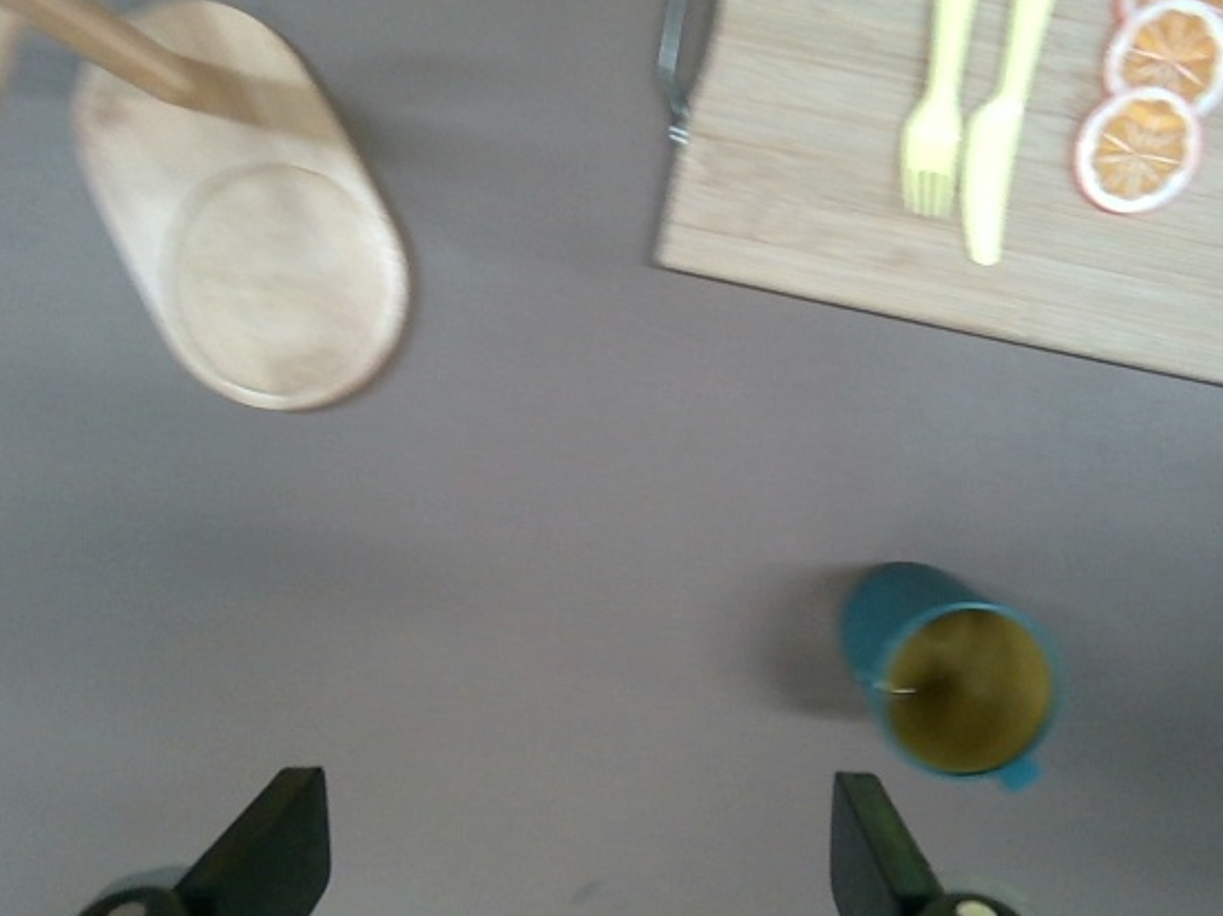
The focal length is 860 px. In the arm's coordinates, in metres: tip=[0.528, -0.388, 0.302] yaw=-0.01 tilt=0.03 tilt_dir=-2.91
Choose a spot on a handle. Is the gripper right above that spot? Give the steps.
Handle: at (74, 21)
Where the gripper would land: (634, 554)
Gap right in the picture ≈ -0.227 m
Gap up in the picture ≈ 0.246 m
Picture right, in the arm's axes = (cos(yaw), sin(yaw)) = (cos(-0.01), sin(-0.01)) = (1.000, -0.010)
Picture up, in the arm's axes = (-sin(yaw), cos(yaw)) = (0.010, 1.000)
Move = gap right * picture right + gap up * picture up = -0.227 * (1.000, -0.010) + 0.246 * (0.010, 1.000) = (-0.225, 0.248) m
Target = tip + move = (0.528, -0.388) + (-0.225, 0.248) = (0.303, -0.140) m
Distance to move = sqrt((-0.225)^2 + 0.248^2) = 0.335 m
Lined up (within 0.02 m)? 0.335 >= 0.02, so no
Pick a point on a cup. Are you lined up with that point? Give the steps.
Cup: at (958, 673)
Where the gripper would land: (634, 554)
Gap right in the picture ≈ 0.174 m
Gap up in the picture ≈ -0.064 m
Picture right, in the arm's axes = (cos(yaw), sin(yaw)) = (cos(-0.01), sin(-0.01)) = (1.000, -0.010)
Picture up, in the arm's axes = (-sin(yaw), cos(yaw)) = (0.010, 1.000)
Move = gap right * picture right + gap up * picture up = 0.174 * (1.000, -0.010) + (-0.064) * (0.010, 1.000) = (0.173, -0.066) m
Target = tip + move = (0.528, -0.388) + (0.173, -0.066) = (0.701, -0.454) m
Distance to move = sqrt(0.173^2 + (-0.066)^2) = 0.185 m
Lined up (within 0.02 m)? 0.185 >= 0.02, so no
